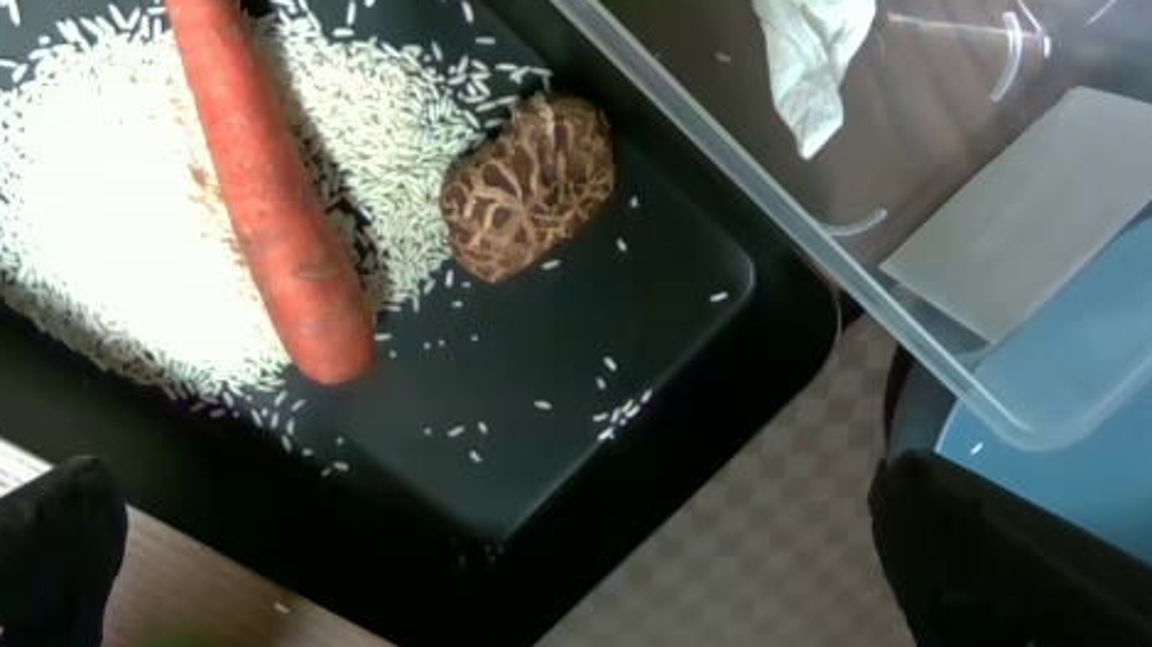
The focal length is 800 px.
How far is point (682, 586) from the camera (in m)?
0.336
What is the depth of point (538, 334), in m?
0.282
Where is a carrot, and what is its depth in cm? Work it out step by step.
Pixel: (290, 246)
Edges: (217, 173), (293, 139)
Span in the image = √((293 - 217)² + (173 - 139)²) = 83 px
Real span ≈ 2.3 cm
Distance from the camera = focal length × real span / span in the image = 800 × 2.3 / 83 = 22.2 cm
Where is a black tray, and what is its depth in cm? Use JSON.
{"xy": [449, 547], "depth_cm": 30.8}
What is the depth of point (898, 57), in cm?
27.3
